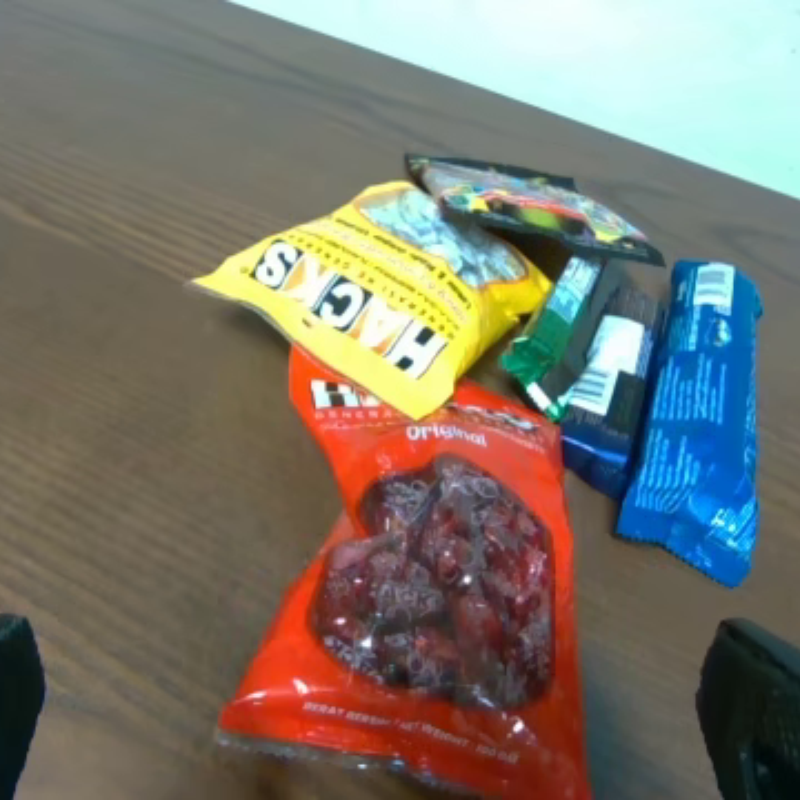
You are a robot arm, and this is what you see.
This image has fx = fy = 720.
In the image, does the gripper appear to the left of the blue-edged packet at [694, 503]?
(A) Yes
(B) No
(A) Yes
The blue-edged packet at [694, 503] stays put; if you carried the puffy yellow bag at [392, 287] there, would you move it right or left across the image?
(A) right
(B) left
(A) right
